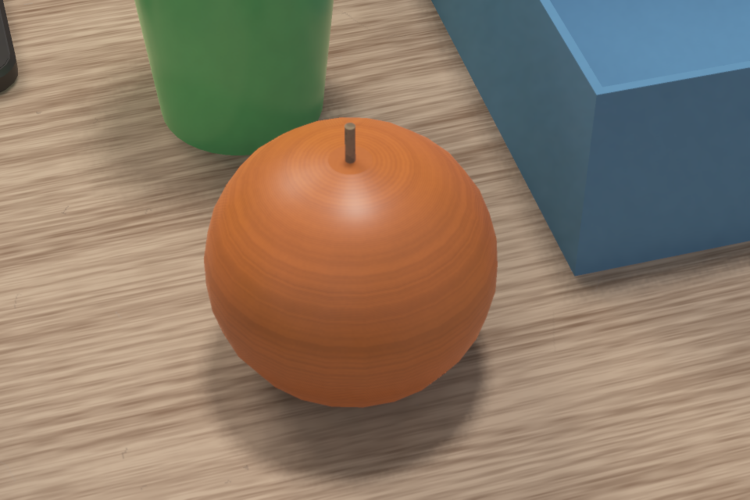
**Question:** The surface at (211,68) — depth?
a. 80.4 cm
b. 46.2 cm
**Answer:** b.

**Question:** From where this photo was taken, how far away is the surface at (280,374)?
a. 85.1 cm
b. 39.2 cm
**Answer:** b.

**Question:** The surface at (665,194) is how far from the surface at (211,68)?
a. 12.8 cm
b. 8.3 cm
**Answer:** a.

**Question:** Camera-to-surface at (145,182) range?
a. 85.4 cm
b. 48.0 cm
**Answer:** b.

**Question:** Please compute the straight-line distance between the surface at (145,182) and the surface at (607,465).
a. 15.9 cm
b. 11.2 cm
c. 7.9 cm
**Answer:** a.

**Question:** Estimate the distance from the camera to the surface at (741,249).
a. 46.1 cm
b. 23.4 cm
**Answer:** a.

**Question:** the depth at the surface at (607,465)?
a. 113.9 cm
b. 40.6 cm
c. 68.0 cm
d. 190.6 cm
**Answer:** b.

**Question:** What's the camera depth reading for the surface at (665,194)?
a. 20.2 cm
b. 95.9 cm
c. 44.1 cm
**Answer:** c.

